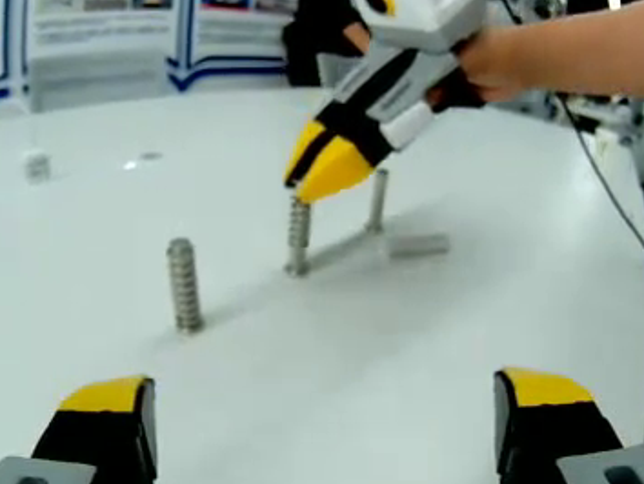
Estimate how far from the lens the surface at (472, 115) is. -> 121.2 centimetres.
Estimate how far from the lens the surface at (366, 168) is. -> 23.3 centimetres.
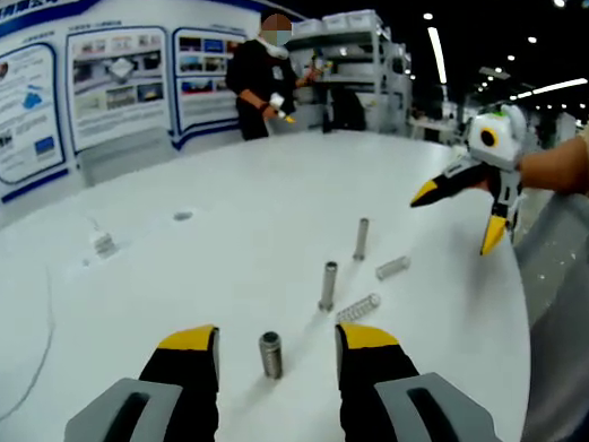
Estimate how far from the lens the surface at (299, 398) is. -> 15.3 centimetres.
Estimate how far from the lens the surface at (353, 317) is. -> 22.9 centimetres.
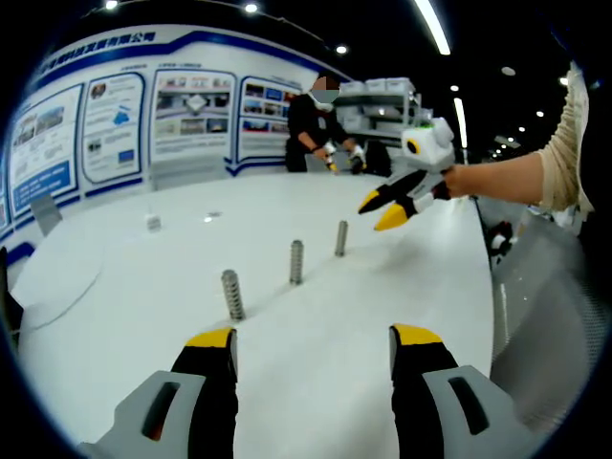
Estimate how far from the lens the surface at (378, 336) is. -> 18.0 centimetres.
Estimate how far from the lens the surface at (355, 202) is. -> 68.5 centimetres.
